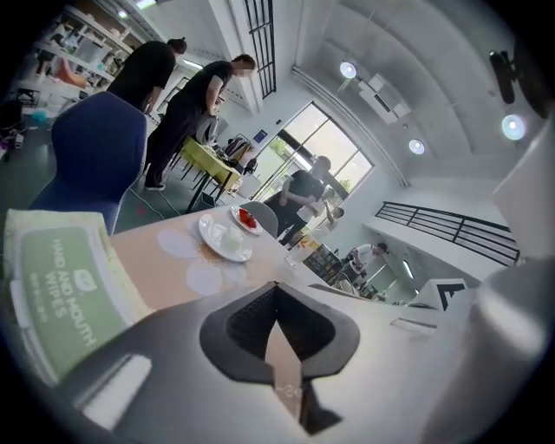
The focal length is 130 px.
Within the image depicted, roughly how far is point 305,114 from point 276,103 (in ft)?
3.419

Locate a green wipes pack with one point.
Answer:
(65, 285)

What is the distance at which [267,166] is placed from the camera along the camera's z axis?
4.114 meters

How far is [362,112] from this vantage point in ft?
10.439

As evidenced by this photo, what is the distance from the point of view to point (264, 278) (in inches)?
11.60

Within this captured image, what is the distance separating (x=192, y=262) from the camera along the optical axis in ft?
0.597

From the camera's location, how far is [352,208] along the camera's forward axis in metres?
4.240

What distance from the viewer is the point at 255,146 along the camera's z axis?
379.5cm

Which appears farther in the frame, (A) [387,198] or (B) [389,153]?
(A) [387,198]

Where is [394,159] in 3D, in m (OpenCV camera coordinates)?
(4.071, -2.080, 3.478)

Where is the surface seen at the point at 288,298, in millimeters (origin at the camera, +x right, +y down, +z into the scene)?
(8, 56, 84)

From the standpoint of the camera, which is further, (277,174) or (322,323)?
(277,174)

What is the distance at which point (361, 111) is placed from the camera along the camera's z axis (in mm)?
3176

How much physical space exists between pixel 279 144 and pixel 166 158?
12.047 ft

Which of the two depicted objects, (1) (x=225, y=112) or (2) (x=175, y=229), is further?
(1) (x=225, y=112)

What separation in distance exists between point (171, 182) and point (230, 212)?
177.6cm

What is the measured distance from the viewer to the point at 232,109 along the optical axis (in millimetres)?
3443

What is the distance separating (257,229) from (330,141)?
186.44 inches
